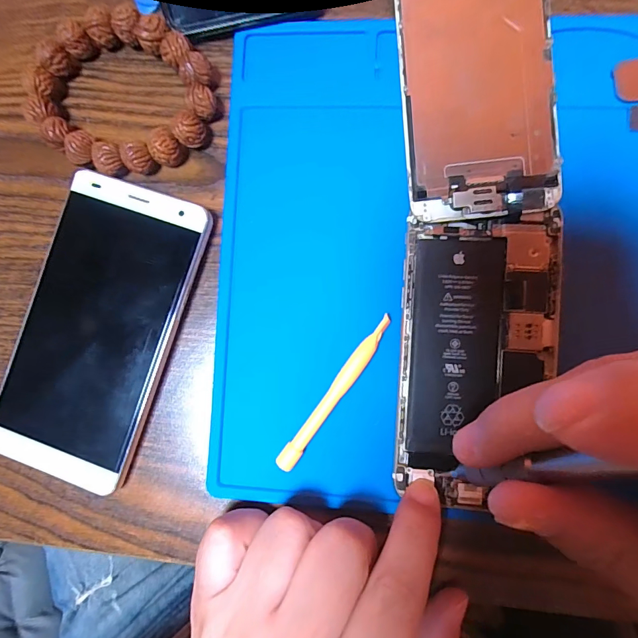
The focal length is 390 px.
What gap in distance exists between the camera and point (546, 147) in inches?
6.77

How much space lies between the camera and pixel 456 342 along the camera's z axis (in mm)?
173

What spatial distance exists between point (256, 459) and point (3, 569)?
0.470 metres

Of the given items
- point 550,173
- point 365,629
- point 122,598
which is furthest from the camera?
point 122,598

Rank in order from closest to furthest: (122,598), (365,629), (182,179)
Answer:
(365,629) < (182,179) < (122,598)

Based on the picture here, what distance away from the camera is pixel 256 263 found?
0.189m

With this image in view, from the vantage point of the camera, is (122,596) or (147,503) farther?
(122,596)

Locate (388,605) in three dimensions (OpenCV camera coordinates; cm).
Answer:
(2.5, 10.1, 13.3)

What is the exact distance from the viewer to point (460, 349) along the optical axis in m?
0.173

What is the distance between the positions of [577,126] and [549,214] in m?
0.042

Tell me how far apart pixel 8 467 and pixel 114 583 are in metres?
0.266

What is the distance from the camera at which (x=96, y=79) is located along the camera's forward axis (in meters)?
0.204

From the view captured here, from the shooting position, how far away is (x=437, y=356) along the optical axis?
173mm

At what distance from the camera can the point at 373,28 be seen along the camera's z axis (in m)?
0.191

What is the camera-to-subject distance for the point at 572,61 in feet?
0.585

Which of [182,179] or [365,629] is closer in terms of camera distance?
[365,629]

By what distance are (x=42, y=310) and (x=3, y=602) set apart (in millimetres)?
431

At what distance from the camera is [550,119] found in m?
0.172

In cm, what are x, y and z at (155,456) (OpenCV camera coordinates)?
(-7.9, 6.7, 18.6)

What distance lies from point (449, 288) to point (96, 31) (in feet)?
0.686

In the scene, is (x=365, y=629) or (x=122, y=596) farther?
(x=122, y=596)

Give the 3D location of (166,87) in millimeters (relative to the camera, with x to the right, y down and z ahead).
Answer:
(-77, -116, 202)

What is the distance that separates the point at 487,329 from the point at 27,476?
23.2cm
